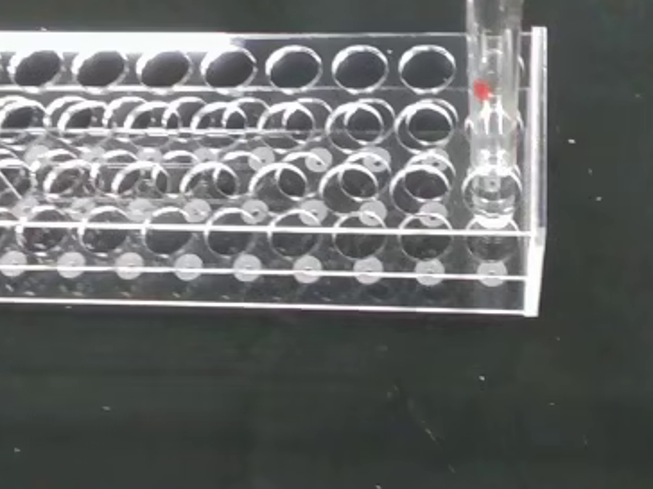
What's the camera depth reading for point (99, 282) (cm)?
=> 43.9
Point to a test tube.
=> (490, 77)
Point (440, 0) and point (374, 162): which of them is farther from the lens?
=> point (440, 0)
